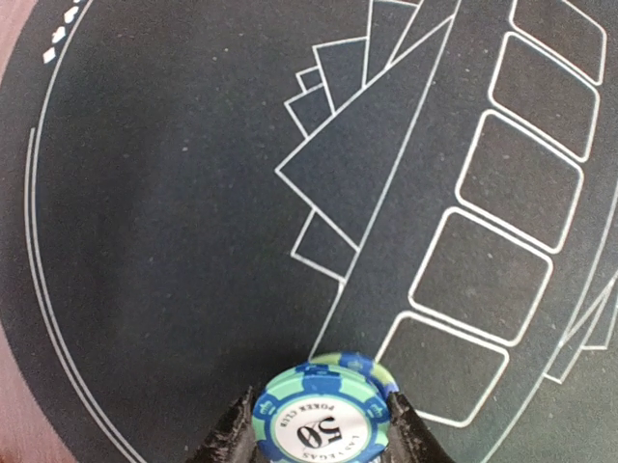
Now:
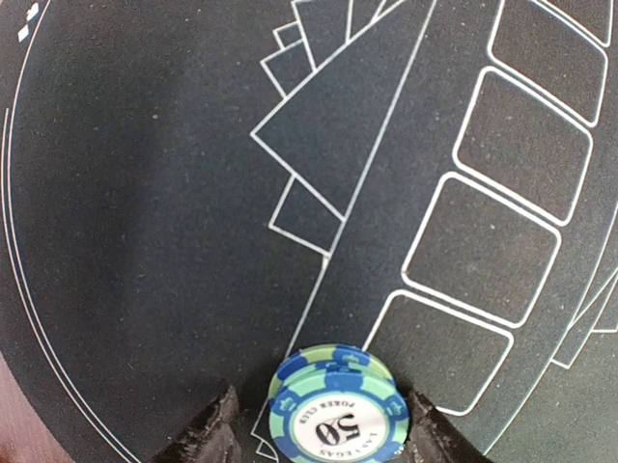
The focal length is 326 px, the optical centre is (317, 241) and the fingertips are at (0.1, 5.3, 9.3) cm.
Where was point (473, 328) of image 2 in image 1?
[472, 346]
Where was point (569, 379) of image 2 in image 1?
[561, 393]
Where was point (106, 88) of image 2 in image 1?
[136, 118]
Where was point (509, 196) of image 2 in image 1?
[505, 227]
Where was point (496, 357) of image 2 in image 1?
[493, 372]
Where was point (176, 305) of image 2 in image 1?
[201, 323]
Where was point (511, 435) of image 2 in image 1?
[508, 446]
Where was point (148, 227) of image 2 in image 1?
[176, 251]
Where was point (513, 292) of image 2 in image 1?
[508, 314]
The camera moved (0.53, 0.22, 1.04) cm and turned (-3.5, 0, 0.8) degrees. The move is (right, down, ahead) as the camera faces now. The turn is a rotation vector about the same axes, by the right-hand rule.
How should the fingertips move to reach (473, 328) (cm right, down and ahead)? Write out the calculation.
Match in image 1: (472, 346)
Lens distortion: too large to triangulate
Depth: about 8.9 cm
Right of the camera: about 4.7 cm
Down from the camera: about 2.6 cm
Offset = (right, down, depth) - fingertips = (4.7, 2.6, 8.9) - (0.1, 5.3, 9.3) = (4.6, -2.7, -0.4) cm
Is that point where the fingertips would close? no
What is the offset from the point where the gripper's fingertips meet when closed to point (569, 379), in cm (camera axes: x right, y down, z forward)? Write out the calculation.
Match in image 1: (561, 393)
Lens distortion: too large to triangulate
Depth: about 8.9 cm
Right of the camera: about 9.4 cm
Down from the camera: about 5.2 cm
Offset = (right, down, depth) - fingertips = (9.4, 5.2, 8.9) - (0.1, 5.3, 9.3) = (9.3, -0.1, -0.4) cm
Is that point where the fingertips would close? no
